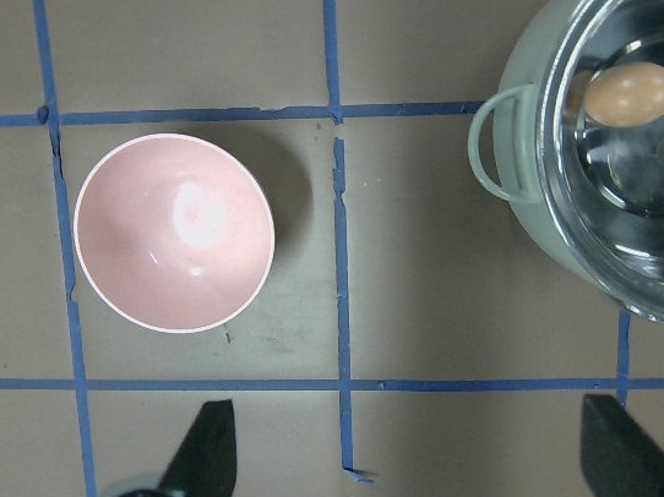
### For this image, determine the depth of the tan egg at x=630, y=96. No need to be exact.
around 15 inches

### If you want to line up with the tan egg at x=630, y=96, is it a left or a right move?
right

### Teleop check: in the wrist view, should I jog up or down to line up with the tan egg at x=630, y=96, and how far? No need to be exact.
up 4 inches

